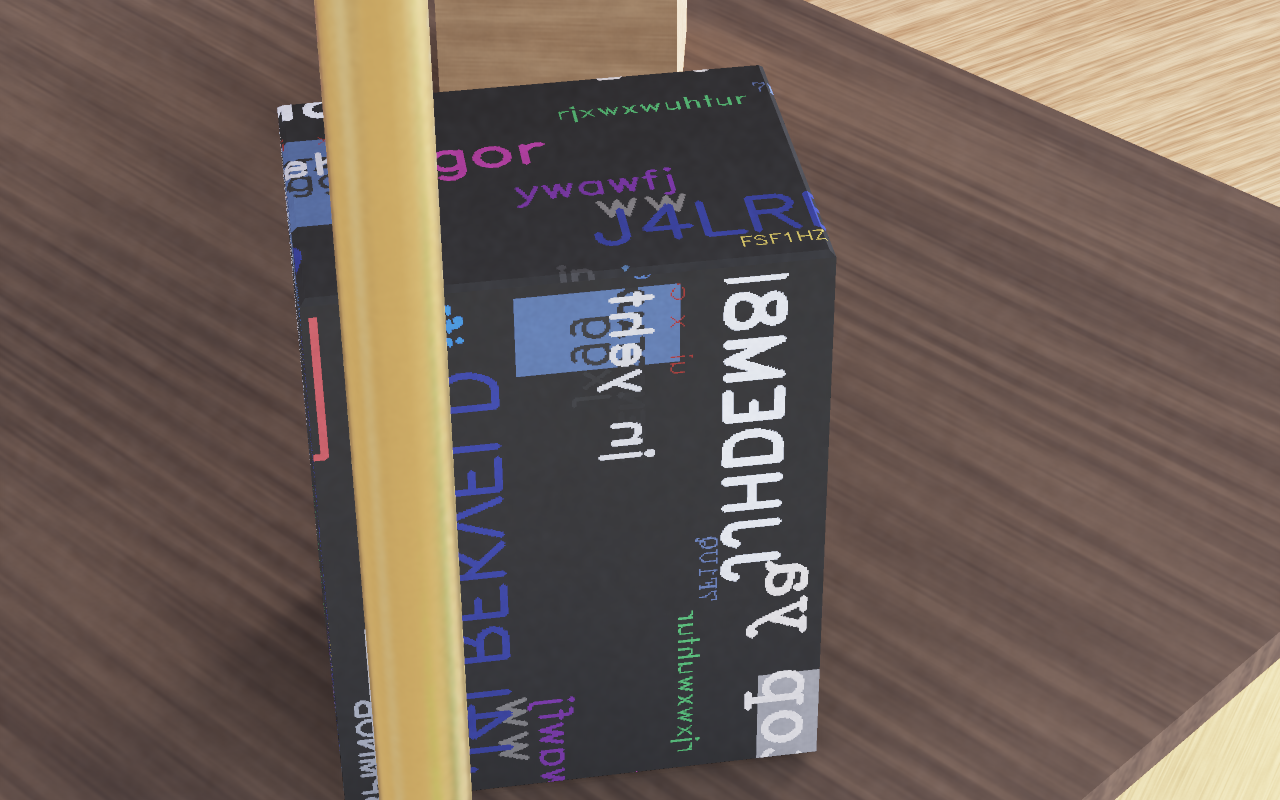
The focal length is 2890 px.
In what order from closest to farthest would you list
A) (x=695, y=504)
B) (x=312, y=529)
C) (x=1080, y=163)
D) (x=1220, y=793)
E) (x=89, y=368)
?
(x=695, y=504)
(x=312, y=529)
(x=89, y=368)
(x=1080, y=163)
(x=1220, y=793)

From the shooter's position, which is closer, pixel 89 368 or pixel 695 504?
pixel 695 504

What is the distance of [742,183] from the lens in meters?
0.389

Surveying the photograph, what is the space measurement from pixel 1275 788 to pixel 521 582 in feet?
2.087

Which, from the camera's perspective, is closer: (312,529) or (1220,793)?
(312,529)

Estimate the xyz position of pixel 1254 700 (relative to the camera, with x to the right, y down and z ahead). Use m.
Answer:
(0.216, 0.106, 1.017)

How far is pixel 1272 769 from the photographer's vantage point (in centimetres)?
98.9

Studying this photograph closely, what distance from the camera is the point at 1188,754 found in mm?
996

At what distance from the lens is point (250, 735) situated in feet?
1.417

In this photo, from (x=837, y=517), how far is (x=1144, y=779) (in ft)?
1.780

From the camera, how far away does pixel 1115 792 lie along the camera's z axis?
1.404 ft

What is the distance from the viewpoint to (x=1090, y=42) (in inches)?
106.73

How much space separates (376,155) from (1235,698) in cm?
81.7

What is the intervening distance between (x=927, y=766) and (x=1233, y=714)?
24.08 inches

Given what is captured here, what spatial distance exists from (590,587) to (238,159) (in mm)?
192

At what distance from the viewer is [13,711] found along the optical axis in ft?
1.432

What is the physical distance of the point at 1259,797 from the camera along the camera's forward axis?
3.210ft

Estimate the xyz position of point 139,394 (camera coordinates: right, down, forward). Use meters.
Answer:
(-0.087, -0.001, 0.502)

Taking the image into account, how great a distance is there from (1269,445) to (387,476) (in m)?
0.257

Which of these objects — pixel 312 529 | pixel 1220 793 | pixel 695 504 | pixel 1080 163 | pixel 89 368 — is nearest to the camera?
pixel 695 504

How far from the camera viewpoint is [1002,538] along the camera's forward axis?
468mm

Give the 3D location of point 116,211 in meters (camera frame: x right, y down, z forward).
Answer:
(-0.099, -0.036, 0.549)

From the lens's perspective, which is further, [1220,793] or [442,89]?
[1220,793]
